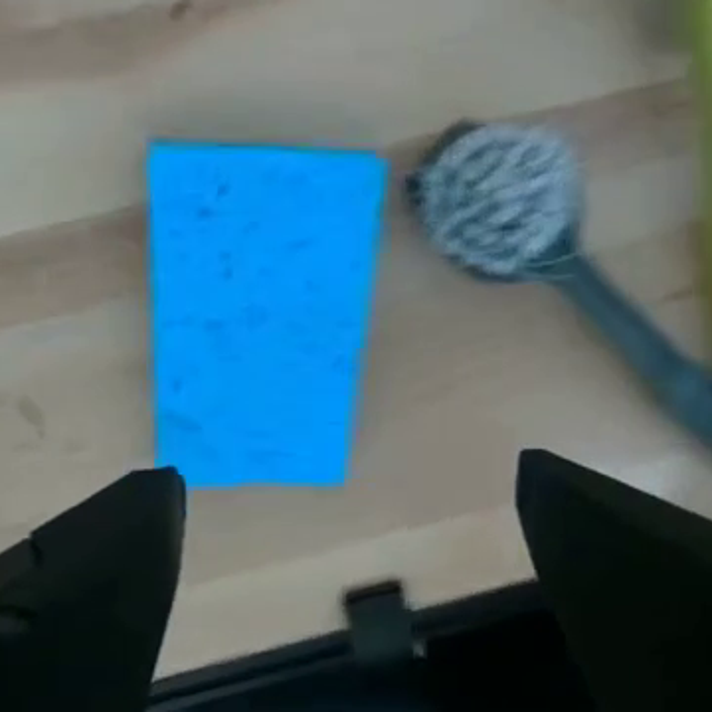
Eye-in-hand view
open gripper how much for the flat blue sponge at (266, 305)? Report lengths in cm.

6.3 cm

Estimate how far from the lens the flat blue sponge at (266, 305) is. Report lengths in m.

0.187 m

